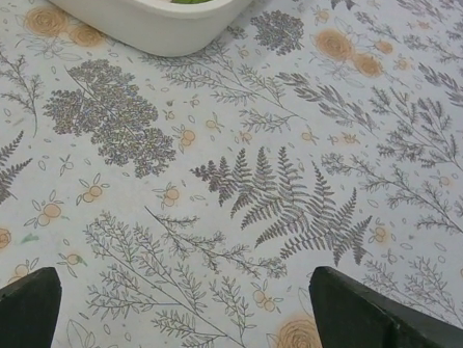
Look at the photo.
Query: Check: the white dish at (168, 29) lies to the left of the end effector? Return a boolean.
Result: true
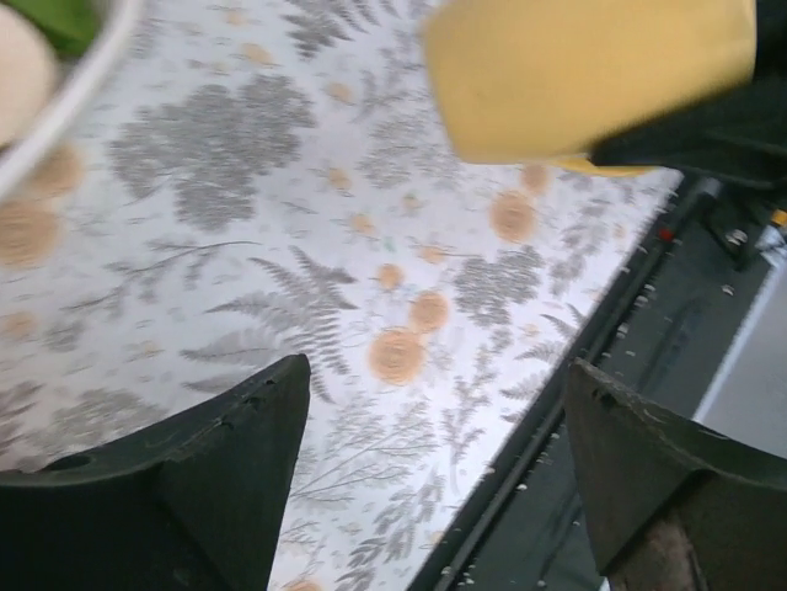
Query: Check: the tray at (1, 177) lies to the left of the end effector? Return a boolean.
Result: true
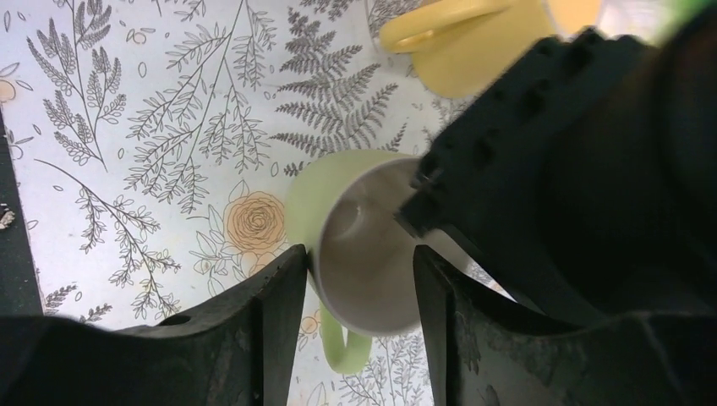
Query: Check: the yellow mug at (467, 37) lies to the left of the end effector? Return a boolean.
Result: false
